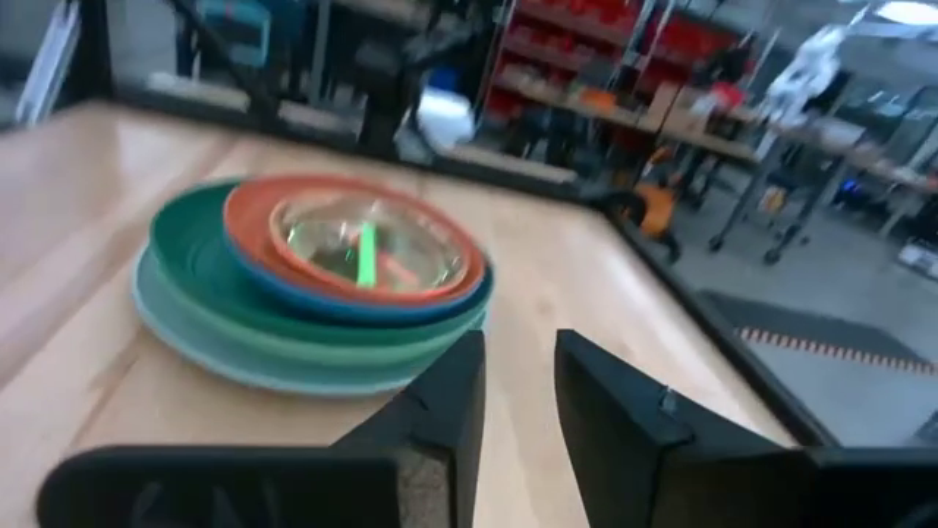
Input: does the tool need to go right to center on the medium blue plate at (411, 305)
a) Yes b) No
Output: b) No
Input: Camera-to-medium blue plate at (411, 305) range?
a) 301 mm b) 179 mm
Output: a) 301 mm
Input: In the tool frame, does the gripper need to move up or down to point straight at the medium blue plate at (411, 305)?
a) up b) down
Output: b) down
